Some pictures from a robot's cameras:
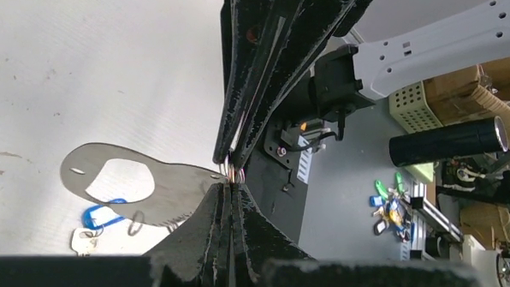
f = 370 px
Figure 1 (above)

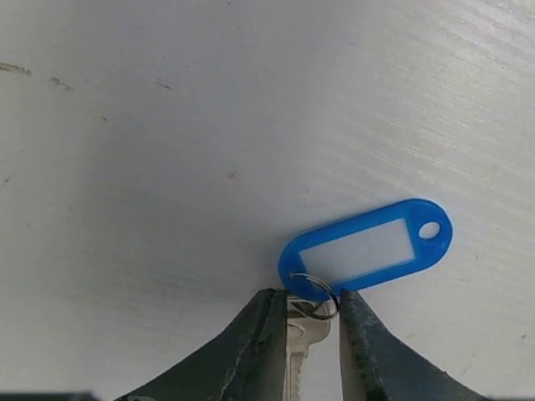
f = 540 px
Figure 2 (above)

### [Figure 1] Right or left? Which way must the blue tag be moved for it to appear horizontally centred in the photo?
Right

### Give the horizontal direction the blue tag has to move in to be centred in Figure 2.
Left

